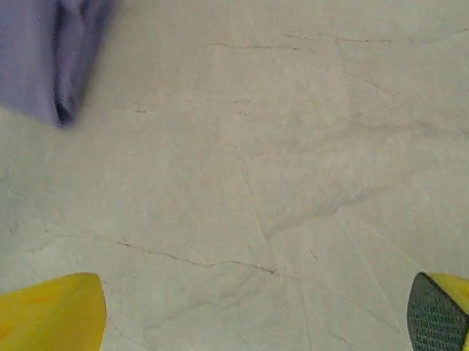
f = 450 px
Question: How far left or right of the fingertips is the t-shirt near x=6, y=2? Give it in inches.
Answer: 6.1 inches left.

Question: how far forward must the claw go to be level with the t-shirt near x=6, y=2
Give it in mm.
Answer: Approximately 216 millimetres.

